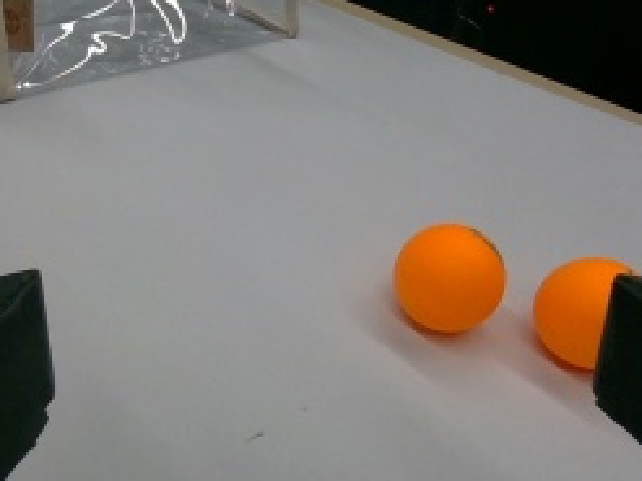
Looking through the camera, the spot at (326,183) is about 295 mm away.
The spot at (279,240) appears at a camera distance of 251 mm.
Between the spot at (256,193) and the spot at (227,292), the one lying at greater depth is the spot at (256,193).
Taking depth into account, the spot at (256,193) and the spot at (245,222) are 25 mm apart.
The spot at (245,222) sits 257 mm from the camera.
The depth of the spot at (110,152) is 286 mm.
